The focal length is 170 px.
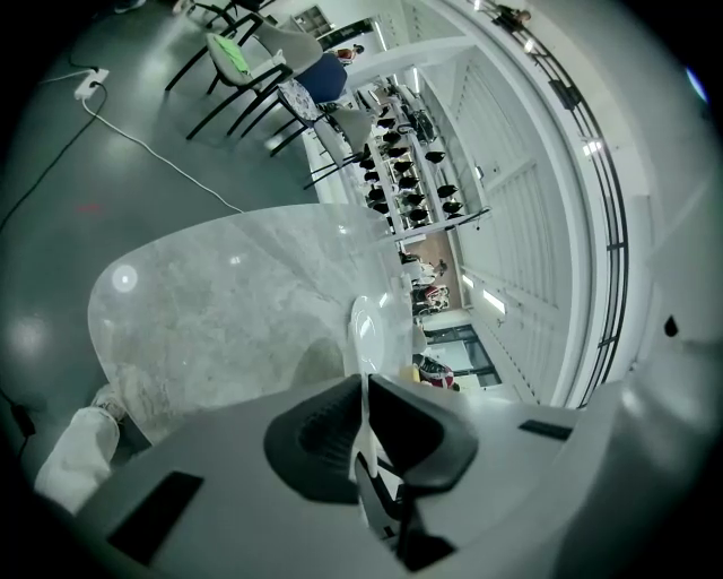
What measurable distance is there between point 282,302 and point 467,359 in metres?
4.743

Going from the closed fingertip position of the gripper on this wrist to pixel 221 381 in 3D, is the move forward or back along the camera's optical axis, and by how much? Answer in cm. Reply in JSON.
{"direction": "back", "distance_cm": 2.0}

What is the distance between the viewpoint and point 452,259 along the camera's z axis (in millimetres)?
4903

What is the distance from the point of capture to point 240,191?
856mm

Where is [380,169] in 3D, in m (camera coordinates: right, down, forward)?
(0.188, -1.213, 1.464)

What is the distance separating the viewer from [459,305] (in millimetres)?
4701

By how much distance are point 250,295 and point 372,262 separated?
386mm

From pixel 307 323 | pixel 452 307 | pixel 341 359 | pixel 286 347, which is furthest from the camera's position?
pixel 452 307

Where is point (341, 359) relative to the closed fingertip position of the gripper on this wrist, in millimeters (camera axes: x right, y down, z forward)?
(-36, 43, 125)

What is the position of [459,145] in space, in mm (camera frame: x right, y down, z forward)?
(949, -1419, 1208)

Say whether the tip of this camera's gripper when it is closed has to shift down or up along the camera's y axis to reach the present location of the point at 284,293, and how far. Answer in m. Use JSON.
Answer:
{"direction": "up", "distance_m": 0.052}

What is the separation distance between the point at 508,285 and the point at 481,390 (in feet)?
6.662

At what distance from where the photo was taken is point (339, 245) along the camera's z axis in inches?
12.16

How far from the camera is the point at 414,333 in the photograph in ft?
3.164

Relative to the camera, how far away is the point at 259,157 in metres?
1.002

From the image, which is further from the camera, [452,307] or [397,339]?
[452,307]

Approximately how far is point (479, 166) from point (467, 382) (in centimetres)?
379.2

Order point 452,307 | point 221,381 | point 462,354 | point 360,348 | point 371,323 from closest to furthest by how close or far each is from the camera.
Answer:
1. point 221,381
2. point 360,348
3. point 371,323
4. point 462,354
5. point 452,307

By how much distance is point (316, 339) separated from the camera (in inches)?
7.73

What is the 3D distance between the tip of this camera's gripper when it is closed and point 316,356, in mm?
101

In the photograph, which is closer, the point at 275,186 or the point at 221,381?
the point at 221,381

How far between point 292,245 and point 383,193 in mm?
2225

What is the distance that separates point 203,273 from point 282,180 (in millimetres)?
1582

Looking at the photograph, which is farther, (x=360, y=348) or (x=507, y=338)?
(x=507, y=338)

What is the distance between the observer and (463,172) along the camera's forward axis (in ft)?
4.632

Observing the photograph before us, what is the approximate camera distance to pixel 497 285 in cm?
303.9

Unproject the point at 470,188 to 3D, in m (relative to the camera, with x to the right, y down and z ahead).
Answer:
(1.105, -1.048, 1.393)
